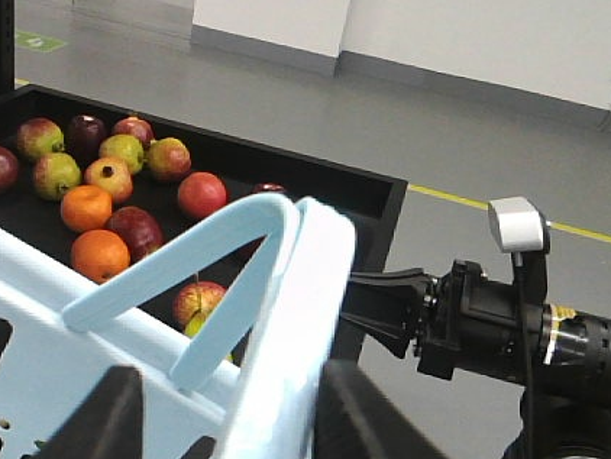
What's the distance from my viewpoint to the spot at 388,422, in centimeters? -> roughly 9.3 centimeters
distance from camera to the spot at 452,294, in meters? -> roughly 0.465 meters
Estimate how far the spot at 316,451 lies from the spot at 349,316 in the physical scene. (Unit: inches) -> roughly 15.2 inches
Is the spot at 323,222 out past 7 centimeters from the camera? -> yes
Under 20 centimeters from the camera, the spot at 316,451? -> yes
